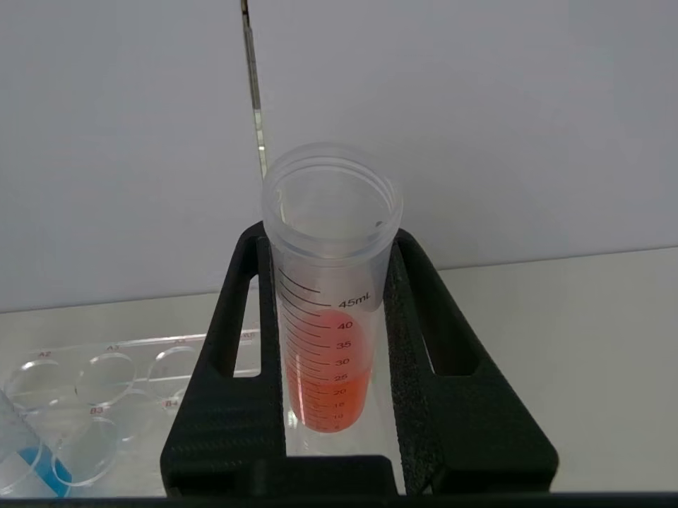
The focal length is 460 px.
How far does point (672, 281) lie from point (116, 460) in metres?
0.422

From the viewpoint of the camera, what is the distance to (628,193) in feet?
1.172

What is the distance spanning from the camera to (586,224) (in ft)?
1.222

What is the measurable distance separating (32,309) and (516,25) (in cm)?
39.9

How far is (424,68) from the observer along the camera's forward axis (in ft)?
0.871

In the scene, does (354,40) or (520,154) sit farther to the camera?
(520,154)

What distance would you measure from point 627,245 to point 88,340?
1.430 ft

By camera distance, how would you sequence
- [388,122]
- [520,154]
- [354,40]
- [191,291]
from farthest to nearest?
[191,291] > [520,154] > [388,122] > [354,40]

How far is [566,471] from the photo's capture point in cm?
27.7

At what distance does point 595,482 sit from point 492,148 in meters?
0.207

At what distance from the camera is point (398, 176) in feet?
1.028

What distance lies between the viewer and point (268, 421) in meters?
0.071

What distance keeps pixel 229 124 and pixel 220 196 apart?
53 mm

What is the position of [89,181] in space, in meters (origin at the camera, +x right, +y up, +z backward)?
(-0.162, 0.047, -0.279)

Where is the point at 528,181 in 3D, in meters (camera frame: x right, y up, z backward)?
(0.132, 0.051, -0.335)

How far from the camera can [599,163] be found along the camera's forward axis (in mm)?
334

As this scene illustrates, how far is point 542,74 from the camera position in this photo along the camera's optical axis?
281mm

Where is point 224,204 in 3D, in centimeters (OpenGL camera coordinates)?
(-7.9, 3.4, -30.6)

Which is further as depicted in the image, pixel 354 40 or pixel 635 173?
pixel 635 173

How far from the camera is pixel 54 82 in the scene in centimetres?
23.4

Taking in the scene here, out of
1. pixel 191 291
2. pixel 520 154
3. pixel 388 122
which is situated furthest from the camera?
pixel 191 291

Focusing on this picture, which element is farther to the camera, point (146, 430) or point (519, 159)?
point (519, 159)

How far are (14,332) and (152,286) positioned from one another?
4.47 inches
